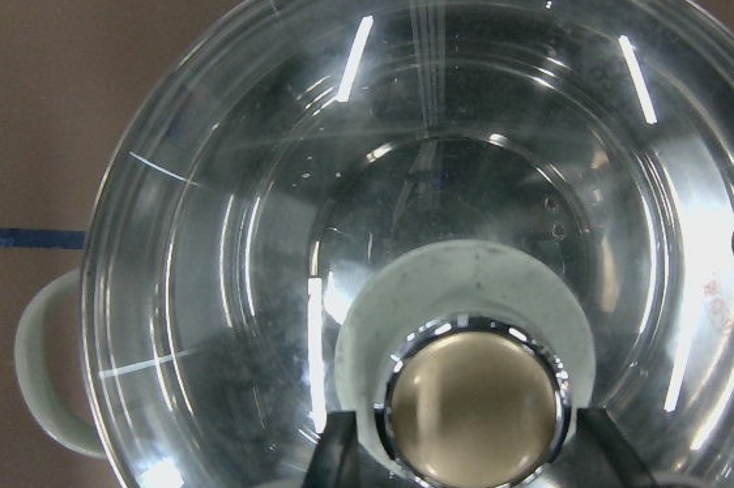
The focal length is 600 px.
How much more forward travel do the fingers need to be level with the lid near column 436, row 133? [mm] 124
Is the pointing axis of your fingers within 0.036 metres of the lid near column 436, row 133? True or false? false
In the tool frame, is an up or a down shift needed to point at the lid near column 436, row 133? up
